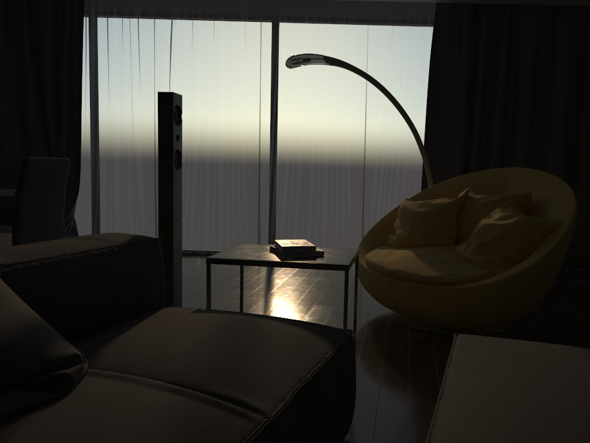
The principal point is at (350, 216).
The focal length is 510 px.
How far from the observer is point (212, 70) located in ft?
17.3

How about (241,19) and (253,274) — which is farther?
(241,19)

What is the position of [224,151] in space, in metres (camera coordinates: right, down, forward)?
(-1.33, -0.68, 5.32)

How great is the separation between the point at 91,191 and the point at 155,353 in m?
4.61

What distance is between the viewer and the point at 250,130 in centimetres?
526

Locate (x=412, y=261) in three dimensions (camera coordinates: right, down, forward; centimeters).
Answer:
(37, 27, 306)

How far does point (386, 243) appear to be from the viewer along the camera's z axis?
12.1 ft

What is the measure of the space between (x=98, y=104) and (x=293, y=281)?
291cm

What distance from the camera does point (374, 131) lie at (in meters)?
5.29

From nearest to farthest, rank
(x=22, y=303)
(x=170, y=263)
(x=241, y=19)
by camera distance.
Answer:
(x=22, y=303), (x=170, y=263), (x=241, y=19)

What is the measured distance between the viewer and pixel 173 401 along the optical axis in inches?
43.8

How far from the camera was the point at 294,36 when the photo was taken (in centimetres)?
521

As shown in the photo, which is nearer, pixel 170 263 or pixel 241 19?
pixel 170 263

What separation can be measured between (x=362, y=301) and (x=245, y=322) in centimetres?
208

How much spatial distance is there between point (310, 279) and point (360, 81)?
215cm

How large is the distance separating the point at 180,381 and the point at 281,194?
13.6 feet

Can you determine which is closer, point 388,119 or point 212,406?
point 212,406

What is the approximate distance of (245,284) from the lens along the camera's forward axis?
4.12 metres

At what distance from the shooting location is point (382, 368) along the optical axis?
7.99ft

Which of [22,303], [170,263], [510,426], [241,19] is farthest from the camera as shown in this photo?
[241,19]

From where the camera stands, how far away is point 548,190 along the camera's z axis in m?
3.20

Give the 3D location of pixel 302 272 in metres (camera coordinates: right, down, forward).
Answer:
(-0.44, 0.51, 4.65)

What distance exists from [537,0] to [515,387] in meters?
4.19
